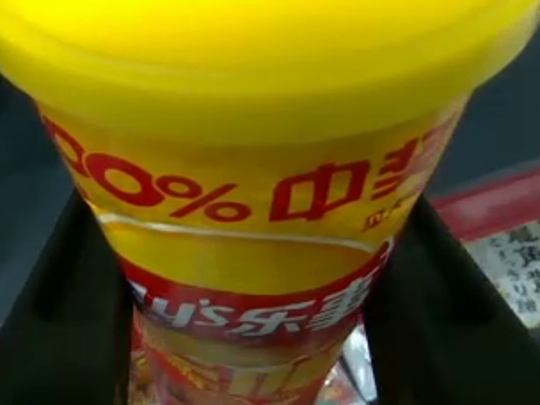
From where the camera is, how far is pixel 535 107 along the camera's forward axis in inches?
18.11

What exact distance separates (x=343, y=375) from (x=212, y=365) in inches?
27.10

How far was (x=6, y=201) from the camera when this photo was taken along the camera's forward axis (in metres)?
0.434

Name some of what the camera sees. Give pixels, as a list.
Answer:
- yellow lid (262, 36)

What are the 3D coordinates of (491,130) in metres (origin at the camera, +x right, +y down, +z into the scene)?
(0.159, -0.053, 0.445)

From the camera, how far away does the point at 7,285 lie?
1.259 ft

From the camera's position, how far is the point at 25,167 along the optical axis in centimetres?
45.8

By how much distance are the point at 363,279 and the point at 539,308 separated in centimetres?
80.1

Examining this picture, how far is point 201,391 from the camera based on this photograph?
0.113m

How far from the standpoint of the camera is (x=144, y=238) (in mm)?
71

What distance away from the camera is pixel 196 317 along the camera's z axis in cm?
8.6

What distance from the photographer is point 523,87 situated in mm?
474

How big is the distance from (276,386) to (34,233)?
1.146ft

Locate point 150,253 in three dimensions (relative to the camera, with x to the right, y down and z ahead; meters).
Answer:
(-0.016, 0.007, 0.074)
